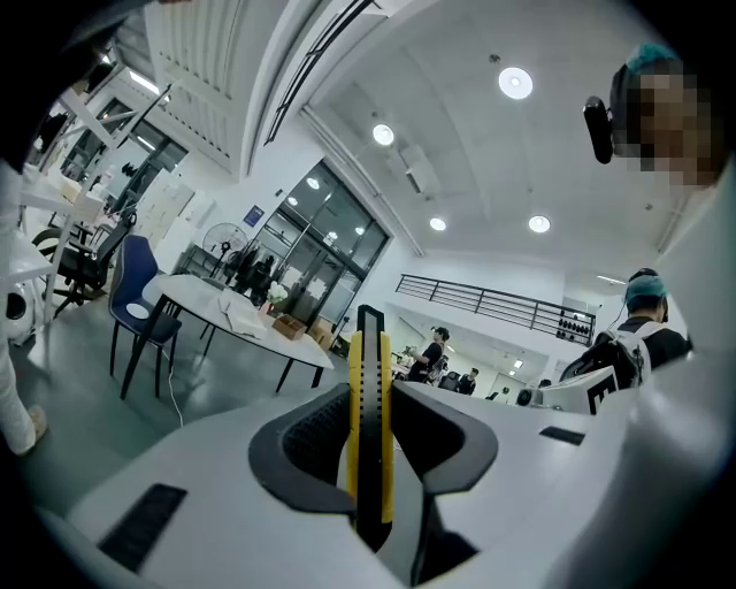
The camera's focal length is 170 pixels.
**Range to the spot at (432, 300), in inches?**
215.7 in

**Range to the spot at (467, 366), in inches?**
306.1 in

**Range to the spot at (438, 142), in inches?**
133.0 in

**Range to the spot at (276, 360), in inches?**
94.8 in

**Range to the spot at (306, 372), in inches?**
109.0 in

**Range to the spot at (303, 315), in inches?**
194.3 in

